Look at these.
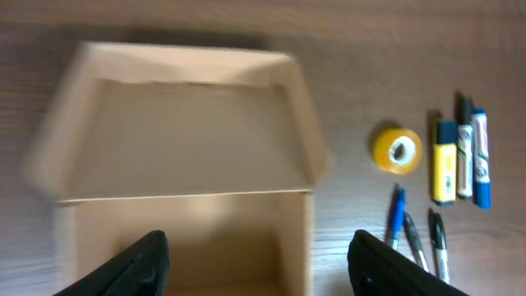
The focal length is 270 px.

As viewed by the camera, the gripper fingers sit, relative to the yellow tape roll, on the left.
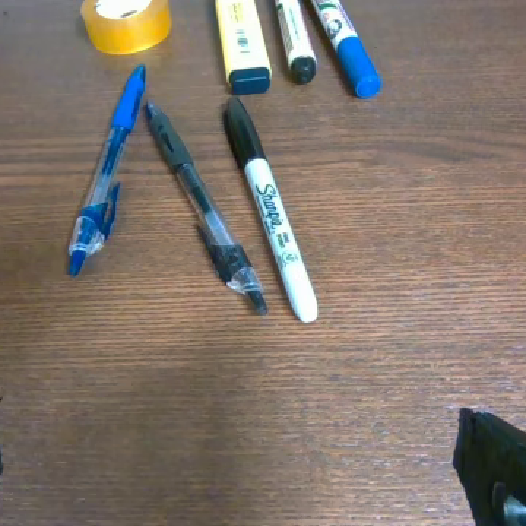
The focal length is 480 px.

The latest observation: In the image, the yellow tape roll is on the left.
